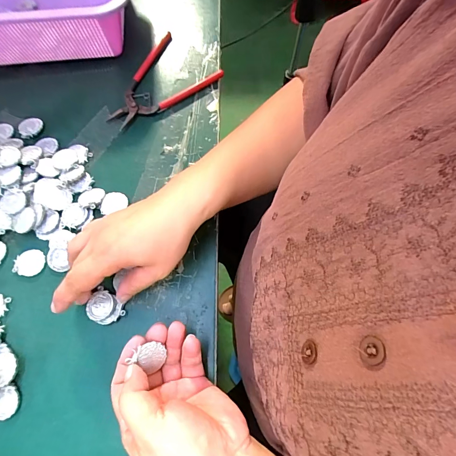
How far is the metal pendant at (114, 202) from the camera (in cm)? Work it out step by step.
Edge pixels: (101, 203), (128, 203)
Actual span across the view: about 2.9 cm
Span in the image = 128 - 101 = 27 px
Focal length: about 300 px
Depth = focal length * actual span / span in the image = 300 * 2.9 / 27 = 32.2 cm
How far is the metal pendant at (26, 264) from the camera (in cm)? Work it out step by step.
Edge pixels: (14, 262), (45, 262)
Actual span across the view: about 3.2 cm
Span in the image = 45 - 14 = 31 px
Depth = focal length * actual span / span in the image = 300 * 3.2 / 31 = 31.0 cm
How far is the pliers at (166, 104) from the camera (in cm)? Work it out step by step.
Edge pixels: (170, 33), (107, 121)
Actual span across the view: about 13.7 cm
Span in the image = sqrt((170 - 107)^2 + (121 - 33)^2) = 108 px
Depth = focal length * actual span / span in the image = 300 * 13.7 / 108 = 38.1 cm
